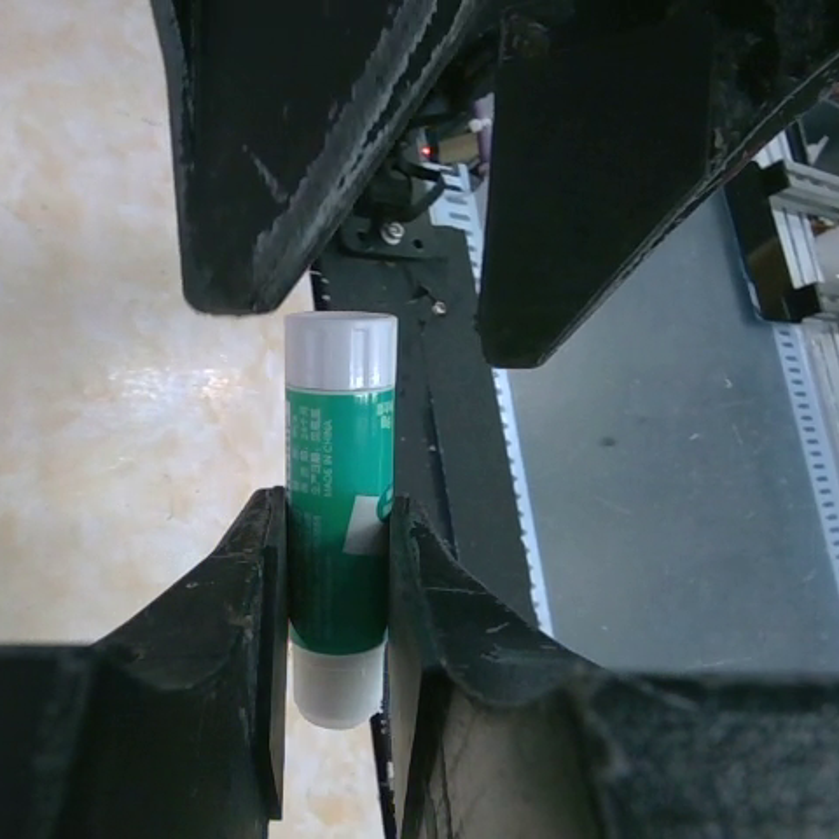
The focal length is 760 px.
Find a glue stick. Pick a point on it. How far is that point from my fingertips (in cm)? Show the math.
Where the fingertips would meet: pixel (337, 518), depth ≈ 14.9 cm
Glue stick: pixel (338, 341), depth ≈ 12.4 cm
Ahead = object depth - fingertip depth = 12.4 - 14.9 = -2.5 cm
Right of the fingertips ≈ 0.0 cm
Down from the fingertips ≈ -3.2 cm
Total distance = √(ahead² + right² + down²) = √((-2.5)² + 0.0² + (-3.2)²) = 4.1 cm
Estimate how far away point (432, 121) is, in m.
0.435
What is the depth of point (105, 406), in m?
0.347
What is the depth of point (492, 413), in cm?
46.8
